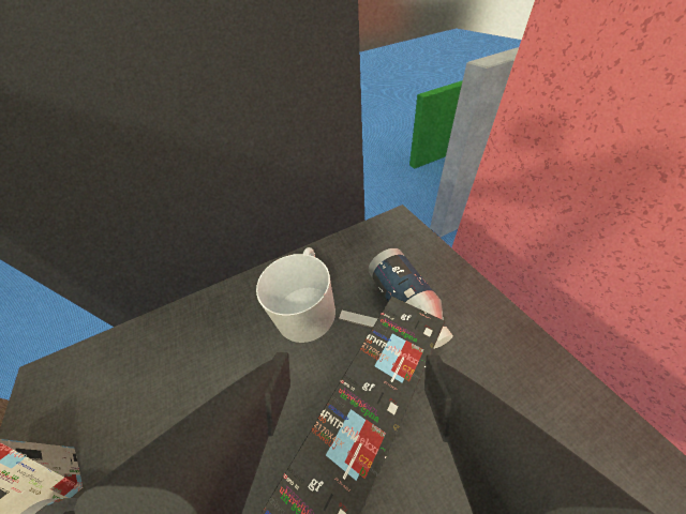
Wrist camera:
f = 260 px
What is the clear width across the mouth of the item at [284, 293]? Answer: 3.8 in
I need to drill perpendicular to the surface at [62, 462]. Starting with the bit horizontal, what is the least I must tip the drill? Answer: 0°
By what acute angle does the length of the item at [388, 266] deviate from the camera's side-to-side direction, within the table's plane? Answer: 66°
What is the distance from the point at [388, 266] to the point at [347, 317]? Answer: 4.0 in
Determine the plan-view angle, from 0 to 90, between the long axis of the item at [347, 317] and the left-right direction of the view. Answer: 18°
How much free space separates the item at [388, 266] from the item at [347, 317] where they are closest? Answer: 0.7 in
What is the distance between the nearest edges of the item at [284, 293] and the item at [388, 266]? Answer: 2.7 in
